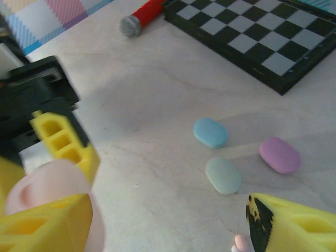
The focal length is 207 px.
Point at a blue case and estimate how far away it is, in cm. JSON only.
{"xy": [211, 132], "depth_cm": 34.3}
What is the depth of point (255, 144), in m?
0.34
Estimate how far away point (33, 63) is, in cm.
14.6
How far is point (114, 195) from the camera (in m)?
0.35
